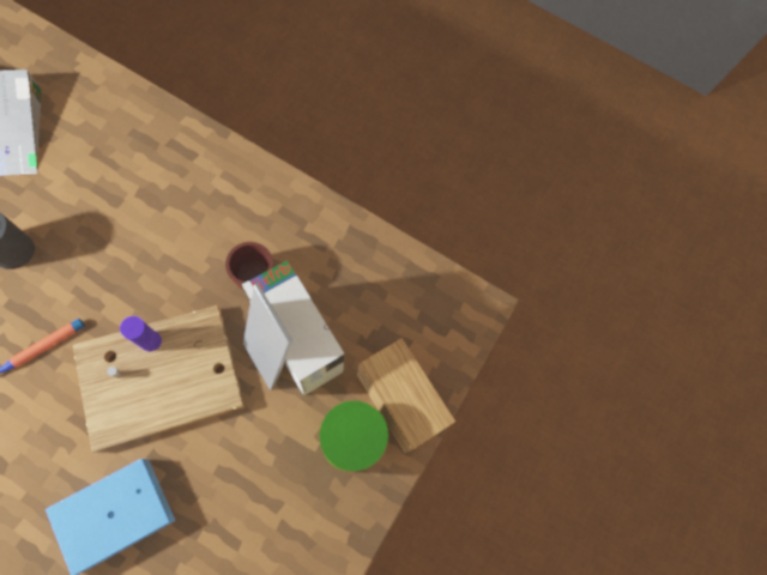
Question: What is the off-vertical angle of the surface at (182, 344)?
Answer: about 90°

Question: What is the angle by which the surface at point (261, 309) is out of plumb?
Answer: about 14°

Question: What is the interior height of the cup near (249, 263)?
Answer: about 3.4 centimeters

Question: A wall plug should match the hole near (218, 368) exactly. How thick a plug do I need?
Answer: about 1.1 centimeters

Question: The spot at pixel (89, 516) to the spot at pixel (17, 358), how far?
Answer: about 16.4 centimeters

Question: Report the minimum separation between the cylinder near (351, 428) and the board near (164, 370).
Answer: about 7.8 centimeters

